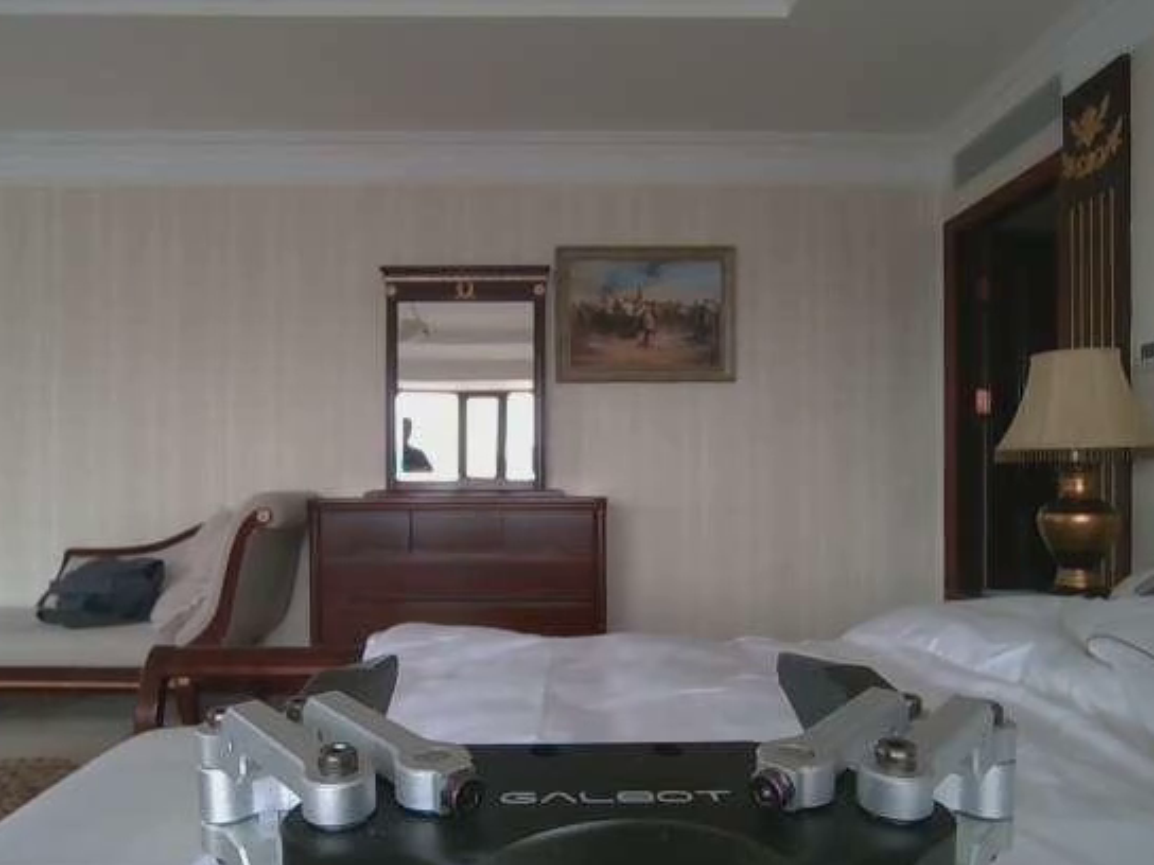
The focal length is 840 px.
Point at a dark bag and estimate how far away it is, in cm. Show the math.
Location: (105, 594)
Edge pixels: (47, 592), (158, 592)
Apparent size = 158 − 47 = 111 px
True size ≈ 41.8 cm
Distance from the camera = focal length × true size / apparent size = 840 × 41.8 / 111 = 316.3 cm
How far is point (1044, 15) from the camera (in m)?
2.782
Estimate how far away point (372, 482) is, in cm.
370.9
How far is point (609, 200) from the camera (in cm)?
373.6
